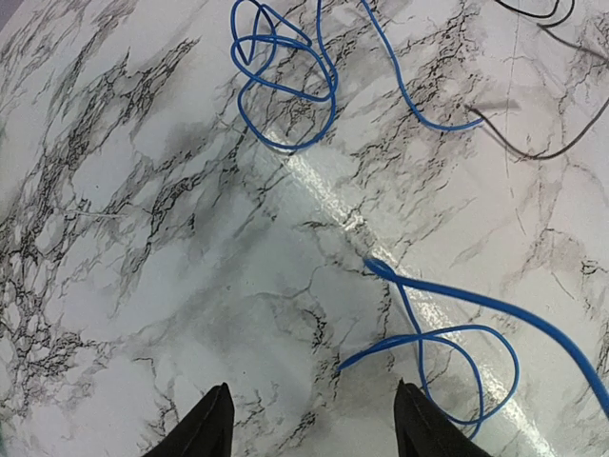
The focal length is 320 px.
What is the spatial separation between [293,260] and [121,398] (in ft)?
0.478

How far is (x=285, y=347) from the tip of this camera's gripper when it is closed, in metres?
0.058

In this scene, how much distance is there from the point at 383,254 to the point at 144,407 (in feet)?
0.548

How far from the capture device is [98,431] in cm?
16.5

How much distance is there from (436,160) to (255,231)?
0.094 metres

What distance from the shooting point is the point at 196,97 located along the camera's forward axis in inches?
6.38

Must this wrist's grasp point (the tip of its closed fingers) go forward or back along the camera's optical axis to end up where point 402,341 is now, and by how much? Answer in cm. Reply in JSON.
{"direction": "forward", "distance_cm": 4.9}

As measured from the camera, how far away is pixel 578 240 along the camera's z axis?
0.131 meters

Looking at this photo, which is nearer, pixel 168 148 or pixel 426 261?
pixel 426 261

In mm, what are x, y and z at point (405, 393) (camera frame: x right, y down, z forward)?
(28, 46, 83)

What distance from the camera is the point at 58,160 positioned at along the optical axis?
177 mm

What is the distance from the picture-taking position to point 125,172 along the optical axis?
0.547 ft

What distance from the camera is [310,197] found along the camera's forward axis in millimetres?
151

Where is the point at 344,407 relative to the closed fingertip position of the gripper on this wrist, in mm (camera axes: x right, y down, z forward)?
(16, 33, 51)

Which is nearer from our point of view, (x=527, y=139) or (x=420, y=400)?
(x=420, y=400)

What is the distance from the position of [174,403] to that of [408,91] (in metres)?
0.212

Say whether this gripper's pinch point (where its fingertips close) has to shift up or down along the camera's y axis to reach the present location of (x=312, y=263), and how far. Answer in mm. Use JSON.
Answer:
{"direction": "up", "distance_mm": 40}

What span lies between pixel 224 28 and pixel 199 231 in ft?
0.407

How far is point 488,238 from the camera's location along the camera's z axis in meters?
0.139

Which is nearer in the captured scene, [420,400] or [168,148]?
[420,400]

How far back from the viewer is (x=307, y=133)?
15.3 cm

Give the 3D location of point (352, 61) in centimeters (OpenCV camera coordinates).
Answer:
(2.2, -9.1, 15.1)

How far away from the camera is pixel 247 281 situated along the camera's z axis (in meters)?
0.153

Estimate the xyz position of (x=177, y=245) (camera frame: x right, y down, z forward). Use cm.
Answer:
(-7.0, 0.5, 16.0)

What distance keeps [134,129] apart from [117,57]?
0.223ft
